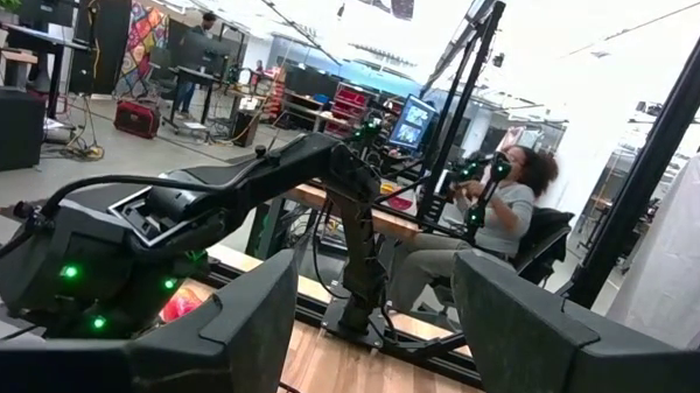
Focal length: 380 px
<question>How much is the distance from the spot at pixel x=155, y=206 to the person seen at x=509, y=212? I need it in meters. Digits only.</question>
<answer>1.816</answer>
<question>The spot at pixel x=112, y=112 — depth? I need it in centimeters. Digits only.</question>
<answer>494.6</answer>
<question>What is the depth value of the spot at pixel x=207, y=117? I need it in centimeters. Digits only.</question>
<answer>528.2</answer>
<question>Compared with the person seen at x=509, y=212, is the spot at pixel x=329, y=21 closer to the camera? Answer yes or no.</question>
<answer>no</answer>
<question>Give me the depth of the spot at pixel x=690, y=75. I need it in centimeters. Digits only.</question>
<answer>56.2</answer>
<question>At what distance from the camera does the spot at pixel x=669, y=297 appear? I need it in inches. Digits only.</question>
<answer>99.7</answer>
